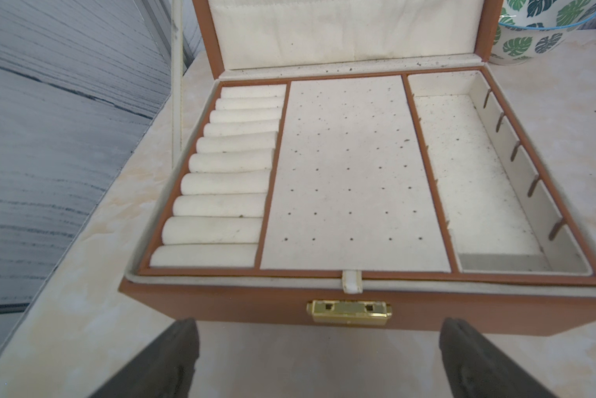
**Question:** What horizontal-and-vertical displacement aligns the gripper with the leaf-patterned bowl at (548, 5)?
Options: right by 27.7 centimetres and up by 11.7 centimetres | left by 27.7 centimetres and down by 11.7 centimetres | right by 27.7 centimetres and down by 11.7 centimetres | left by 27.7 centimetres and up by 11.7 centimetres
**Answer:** right by 27.7 centimetres and up by 11.7 centimetres

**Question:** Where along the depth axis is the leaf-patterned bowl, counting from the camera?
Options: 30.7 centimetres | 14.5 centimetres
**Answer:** 30.7 centimetres

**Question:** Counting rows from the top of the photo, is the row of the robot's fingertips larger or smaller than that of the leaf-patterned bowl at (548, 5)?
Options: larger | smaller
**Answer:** larger

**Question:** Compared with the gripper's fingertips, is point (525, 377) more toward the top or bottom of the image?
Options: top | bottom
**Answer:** bottom

